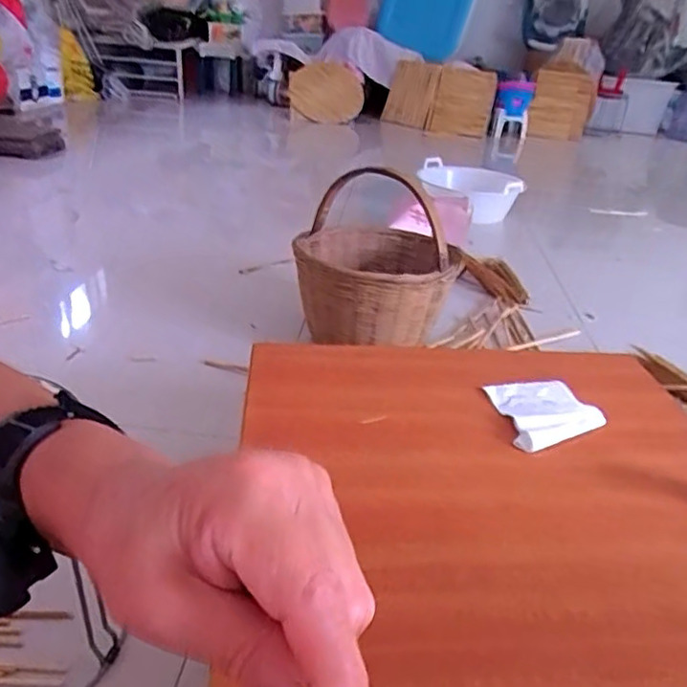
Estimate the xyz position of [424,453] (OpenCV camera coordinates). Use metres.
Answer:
(0.111, 0.151, 0.844)

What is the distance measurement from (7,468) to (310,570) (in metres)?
0.169

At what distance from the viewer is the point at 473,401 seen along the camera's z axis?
99.9cm

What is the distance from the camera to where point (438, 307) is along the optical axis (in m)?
1.626

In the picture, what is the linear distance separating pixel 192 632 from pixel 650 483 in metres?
0.807

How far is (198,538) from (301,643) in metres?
0.043

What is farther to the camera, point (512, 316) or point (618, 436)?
point (512, 316)

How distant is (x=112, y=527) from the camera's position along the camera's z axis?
0.676 feet

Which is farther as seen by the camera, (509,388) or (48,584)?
(509,388)

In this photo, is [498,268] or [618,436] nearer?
[618,436]

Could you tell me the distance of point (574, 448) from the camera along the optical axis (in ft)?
2.934

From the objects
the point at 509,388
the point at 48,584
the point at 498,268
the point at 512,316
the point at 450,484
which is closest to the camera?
the point at 450,484

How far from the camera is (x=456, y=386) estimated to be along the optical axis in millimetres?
1028

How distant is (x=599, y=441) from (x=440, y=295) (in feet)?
2.306

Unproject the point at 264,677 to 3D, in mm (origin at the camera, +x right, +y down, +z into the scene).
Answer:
(-23, 95, 175)

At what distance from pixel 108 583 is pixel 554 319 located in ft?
6.814

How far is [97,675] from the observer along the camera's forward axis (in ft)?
2.602

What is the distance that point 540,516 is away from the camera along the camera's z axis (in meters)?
0.786

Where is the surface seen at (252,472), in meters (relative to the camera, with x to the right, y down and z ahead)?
(-0.028, 0.040, 0.188)

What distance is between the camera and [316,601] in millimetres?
166

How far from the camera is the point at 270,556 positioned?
0.562 feet

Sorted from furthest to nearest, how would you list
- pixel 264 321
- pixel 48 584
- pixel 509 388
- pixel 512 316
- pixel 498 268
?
1. pixel 264 321
2. pixel 498 268
3. pixel 512 316
4. pixel 509 388
5. pixel 48 584

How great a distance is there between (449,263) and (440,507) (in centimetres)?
87.0
